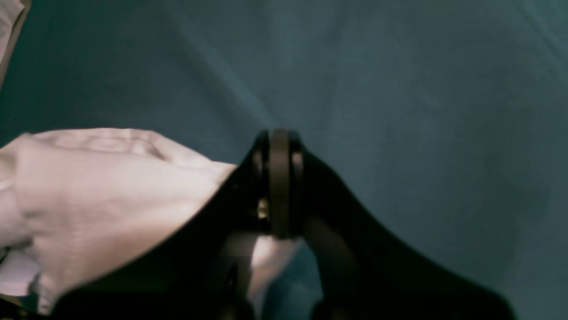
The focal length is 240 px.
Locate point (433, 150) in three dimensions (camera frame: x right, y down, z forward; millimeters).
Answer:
(69, -5, 112)

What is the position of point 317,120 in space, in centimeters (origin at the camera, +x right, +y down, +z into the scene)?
(1.8, -2.2, 13.7)

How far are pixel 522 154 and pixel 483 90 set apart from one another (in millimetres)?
31

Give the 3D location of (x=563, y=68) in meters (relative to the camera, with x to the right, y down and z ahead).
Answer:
(0.113, -0.037, 0.096)

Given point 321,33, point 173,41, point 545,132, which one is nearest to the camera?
point 545,132

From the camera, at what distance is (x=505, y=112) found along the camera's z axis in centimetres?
10.3

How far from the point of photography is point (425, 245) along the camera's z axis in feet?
0.356

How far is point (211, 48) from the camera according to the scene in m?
0.181

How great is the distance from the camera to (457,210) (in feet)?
0.346

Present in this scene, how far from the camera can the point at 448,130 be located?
0.110 meters

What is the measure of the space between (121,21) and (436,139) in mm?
291

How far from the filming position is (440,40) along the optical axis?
11.7 centimetres

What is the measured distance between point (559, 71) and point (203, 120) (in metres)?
0.187

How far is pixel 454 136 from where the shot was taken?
0.109 metres

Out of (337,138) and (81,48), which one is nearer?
(337,138)

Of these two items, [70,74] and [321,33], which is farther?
[70,74]

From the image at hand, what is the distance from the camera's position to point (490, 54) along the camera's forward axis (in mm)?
107

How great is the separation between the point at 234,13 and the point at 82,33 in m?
0.210

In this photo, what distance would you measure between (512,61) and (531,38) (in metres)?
0.012

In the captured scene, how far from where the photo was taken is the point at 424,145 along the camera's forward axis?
114mm

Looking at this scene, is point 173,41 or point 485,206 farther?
point 173,41

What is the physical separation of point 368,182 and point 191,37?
0.174m

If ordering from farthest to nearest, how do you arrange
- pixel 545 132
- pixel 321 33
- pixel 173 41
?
pixel 173 41 → pixel 321 33 → pixel 545 132
